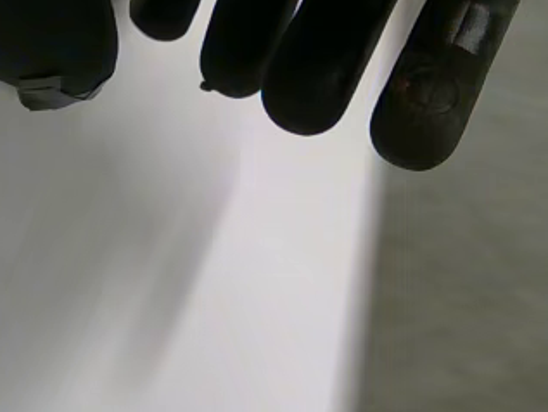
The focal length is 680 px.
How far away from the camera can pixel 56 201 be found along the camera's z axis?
0.643 feet

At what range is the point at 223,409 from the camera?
0.701 ft

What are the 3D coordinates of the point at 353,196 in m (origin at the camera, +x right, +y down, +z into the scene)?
(0.038, -0.005, 0.339)

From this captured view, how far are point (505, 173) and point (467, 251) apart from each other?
0.397 ft

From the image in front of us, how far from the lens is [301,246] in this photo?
11.27 inches

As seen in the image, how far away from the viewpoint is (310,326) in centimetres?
26.7

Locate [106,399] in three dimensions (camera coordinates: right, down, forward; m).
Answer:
(-0.045, 0.051, 0.182)

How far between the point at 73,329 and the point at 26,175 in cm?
4.6

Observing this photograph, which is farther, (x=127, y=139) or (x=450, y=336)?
(x=450, y=336)

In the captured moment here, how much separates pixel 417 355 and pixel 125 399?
2.748ft

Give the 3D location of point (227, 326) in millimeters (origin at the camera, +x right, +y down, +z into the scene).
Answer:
(-16, 40, 231)

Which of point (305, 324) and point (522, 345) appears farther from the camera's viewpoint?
point (522, 345)

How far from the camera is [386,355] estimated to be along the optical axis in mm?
990

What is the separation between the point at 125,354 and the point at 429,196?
650mm

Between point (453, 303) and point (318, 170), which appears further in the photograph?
point (453, 303)

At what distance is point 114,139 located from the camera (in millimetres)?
226

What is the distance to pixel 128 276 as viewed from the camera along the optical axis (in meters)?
0.21

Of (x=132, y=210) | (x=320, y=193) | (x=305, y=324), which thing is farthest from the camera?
(x=320, y=193)

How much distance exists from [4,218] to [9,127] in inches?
1.14

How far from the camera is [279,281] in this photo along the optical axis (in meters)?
0.26

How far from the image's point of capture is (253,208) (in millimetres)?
271

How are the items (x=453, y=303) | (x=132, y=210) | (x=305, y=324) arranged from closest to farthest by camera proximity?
(x=132, y=210)
(x=305, y=324)
(x=453, y=303)
